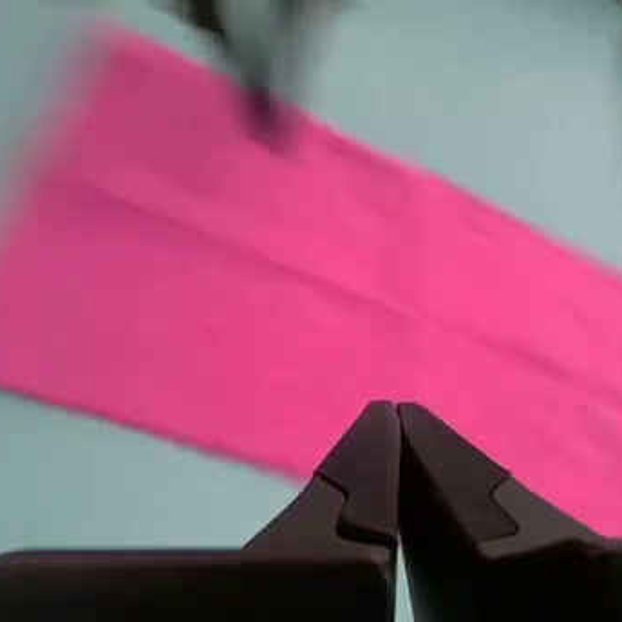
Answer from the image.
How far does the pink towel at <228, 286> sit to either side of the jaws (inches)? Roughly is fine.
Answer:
left by 3 inches
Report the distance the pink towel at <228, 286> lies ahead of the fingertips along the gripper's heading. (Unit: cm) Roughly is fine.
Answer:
23 centimeters
